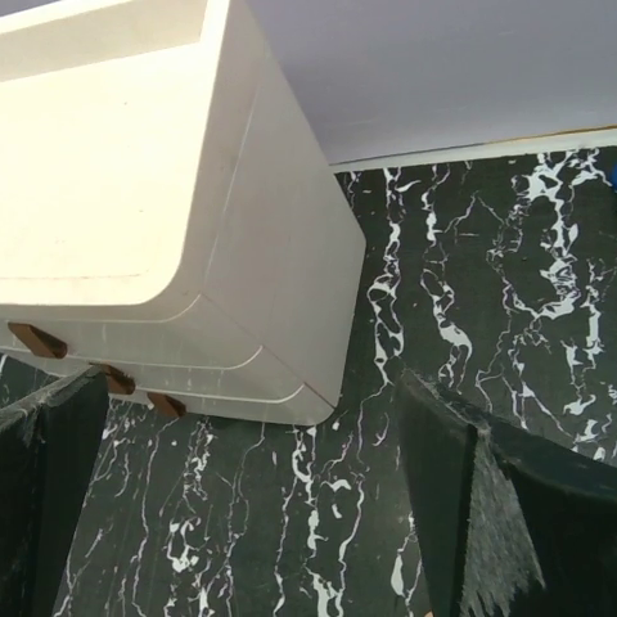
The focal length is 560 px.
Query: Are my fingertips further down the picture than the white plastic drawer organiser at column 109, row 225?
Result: Yes.
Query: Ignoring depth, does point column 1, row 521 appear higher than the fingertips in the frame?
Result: No.
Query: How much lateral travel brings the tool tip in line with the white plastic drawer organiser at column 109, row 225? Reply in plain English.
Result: Lining my fingers up with the white plastic drawer organiser takes a sideways move of 8.6 centimetres to the left.
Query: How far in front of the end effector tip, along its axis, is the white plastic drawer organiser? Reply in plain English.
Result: Measured along the approach axis, the fingertips are short of the white plastic drawer organiser by 16.4 centimetres.
